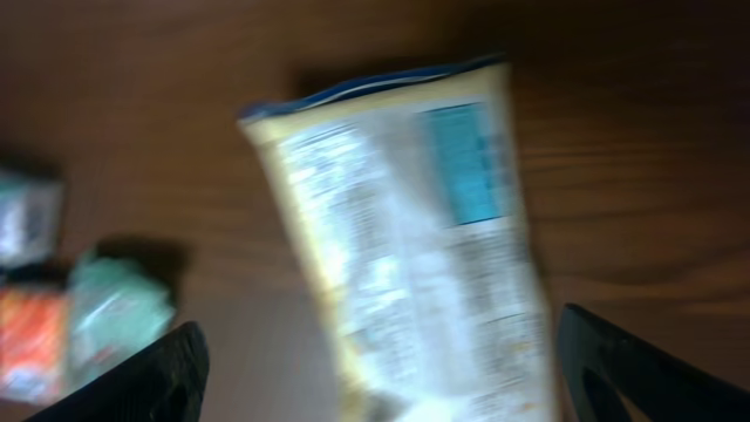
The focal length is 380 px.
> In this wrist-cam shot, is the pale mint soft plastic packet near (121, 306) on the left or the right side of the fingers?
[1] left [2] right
[1] left
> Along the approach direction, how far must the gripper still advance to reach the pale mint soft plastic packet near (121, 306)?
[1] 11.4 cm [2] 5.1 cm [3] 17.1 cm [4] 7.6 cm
[1] 11.4 cm
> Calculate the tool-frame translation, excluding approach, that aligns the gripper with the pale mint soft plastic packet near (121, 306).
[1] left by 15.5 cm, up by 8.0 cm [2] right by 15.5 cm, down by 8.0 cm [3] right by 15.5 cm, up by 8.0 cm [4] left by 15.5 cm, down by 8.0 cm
[4] left by 15.5 cm, down by 8.0 cm
